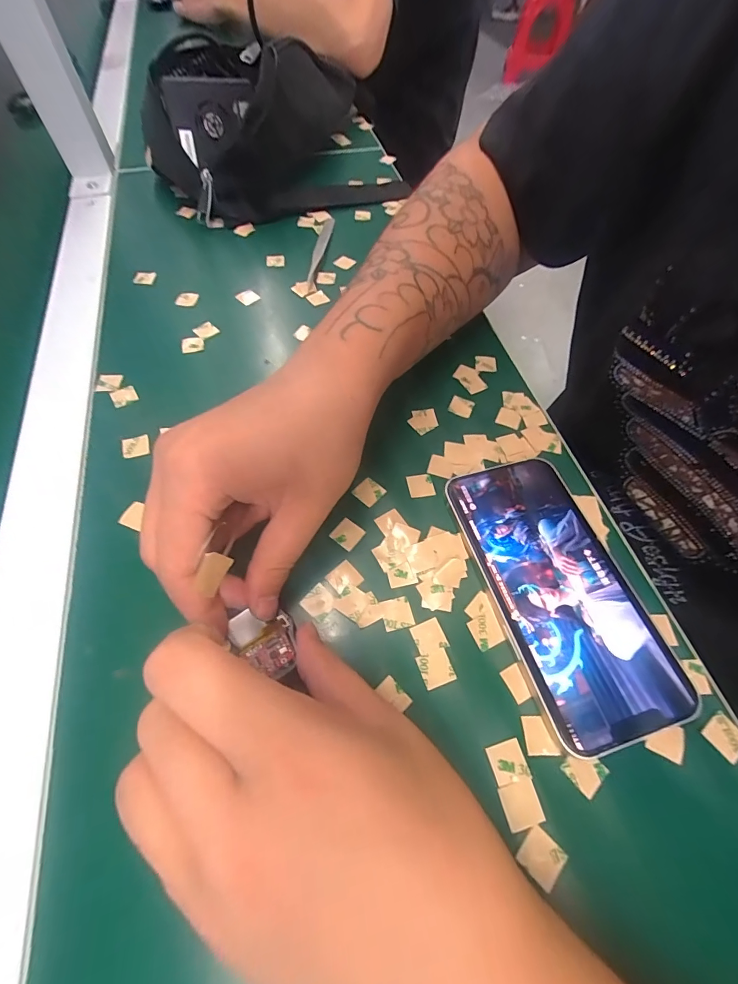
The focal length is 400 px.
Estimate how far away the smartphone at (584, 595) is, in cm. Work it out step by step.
Edges: (498, 467), (641, 740)
Actual span across the line of sight: about 16.2 cm
Apparent span = sqrt((641 - 498)^2 + (740 - 467)^2) = 308 px
Distance = focal length * actual span / apparent span = 400 * 16.2 / 308 = 21.0 cm
